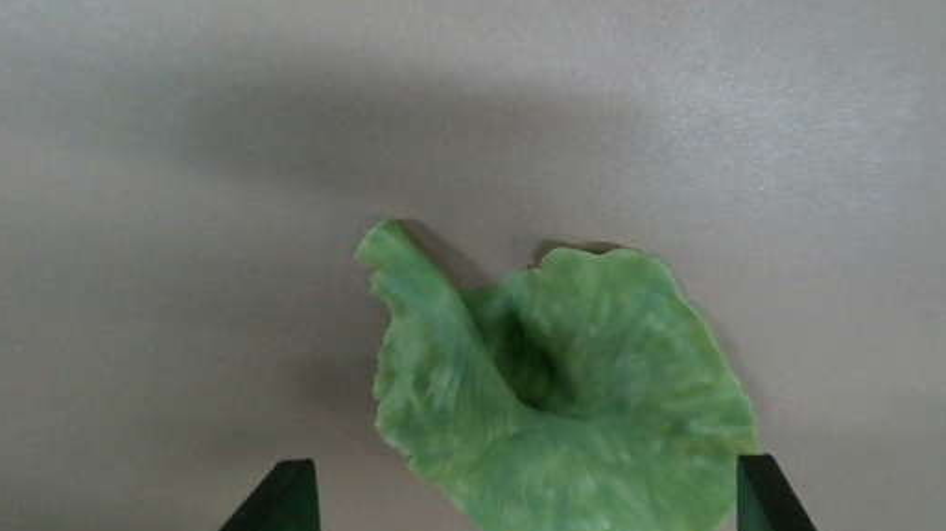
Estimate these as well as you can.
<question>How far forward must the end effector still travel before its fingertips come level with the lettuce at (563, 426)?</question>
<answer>around 60 millimetres</answer>
